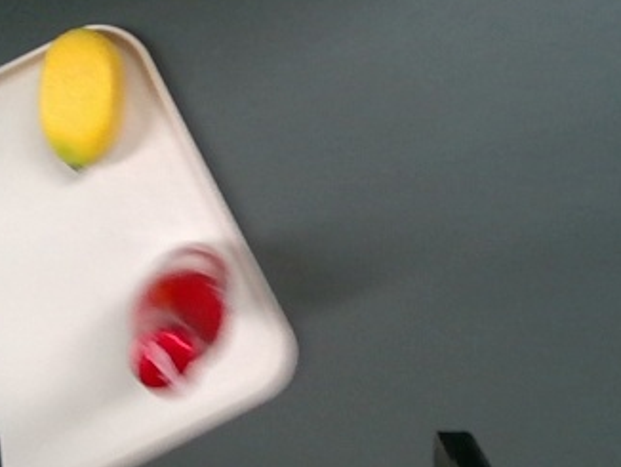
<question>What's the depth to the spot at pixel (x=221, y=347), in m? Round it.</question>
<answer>The depth is 0.48 m.</answer>
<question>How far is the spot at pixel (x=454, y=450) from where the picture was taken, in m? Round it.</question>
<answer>Looks like 0.13 m.</answer>
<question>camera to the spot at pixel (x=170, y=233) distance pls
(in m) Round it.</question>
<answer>The depth is 0.47 m.</answer>
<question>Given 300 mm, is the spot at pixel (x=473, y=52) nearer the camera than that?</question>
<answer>no</answer>
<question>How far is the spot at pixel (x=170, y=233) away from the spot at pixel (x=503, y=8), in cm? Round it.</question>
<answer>Around 26 cm, point to point.</answer>
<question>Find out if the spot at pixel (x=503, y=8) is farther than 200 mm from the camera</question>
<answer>yes</answer>
